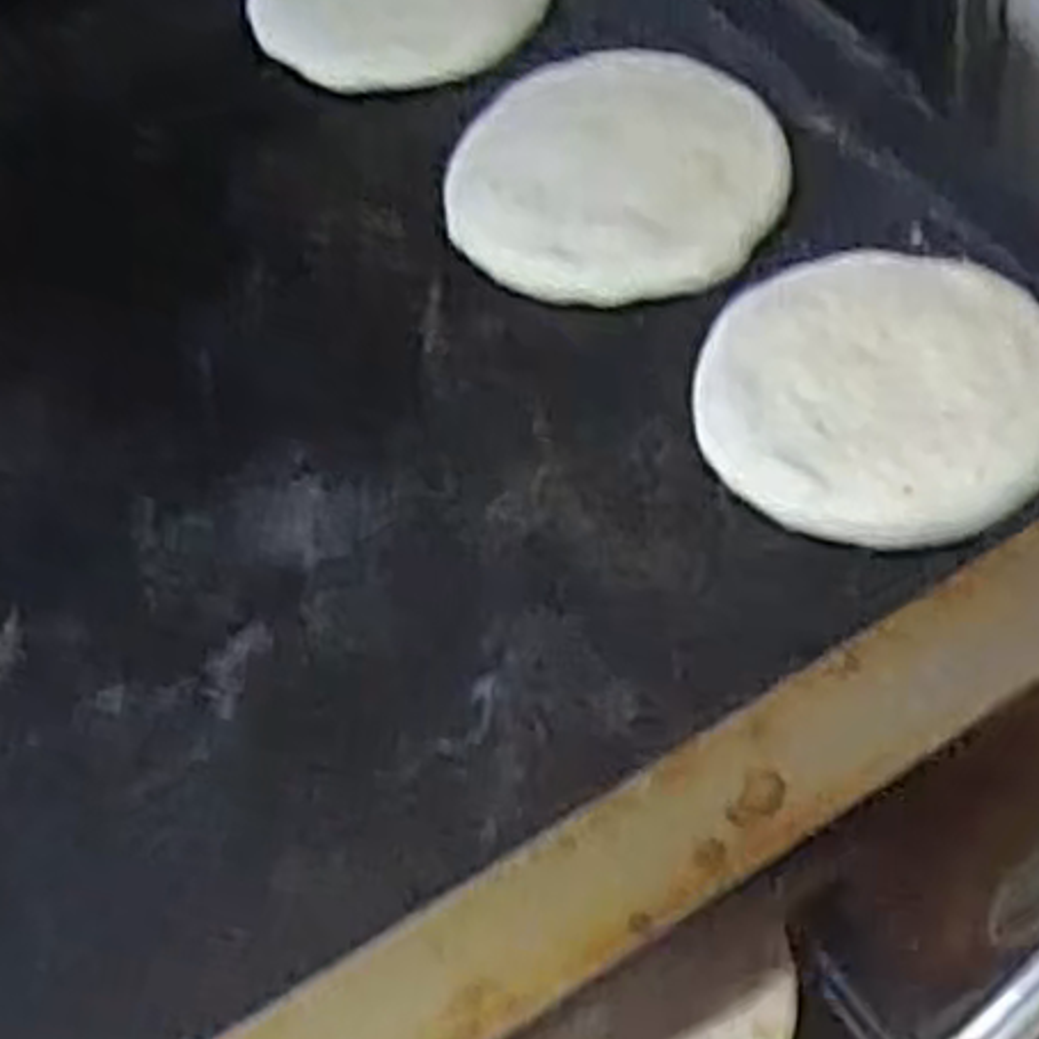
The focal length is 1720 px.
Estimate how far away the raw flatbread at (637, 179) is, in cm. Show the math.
Edge pixels: (441, 186), (792, 186)
Real span ≈ 13.3 cm
Apparent span = 792 - 441 = 351 px
Distance = focal length * real span / apparent span = 1720 * 13.3 / 351 = 65.2 cm
